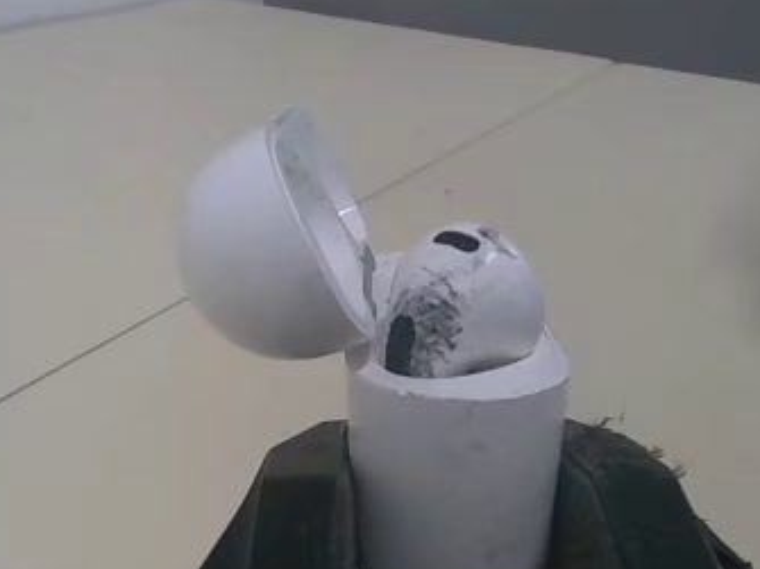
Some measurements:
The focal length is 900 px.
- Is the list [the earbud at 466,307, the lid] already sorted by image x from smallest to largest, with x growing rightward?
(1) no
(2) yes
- (1) no
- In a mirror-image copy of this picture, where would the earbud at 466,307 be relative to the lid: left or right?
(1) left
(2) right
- (1) left
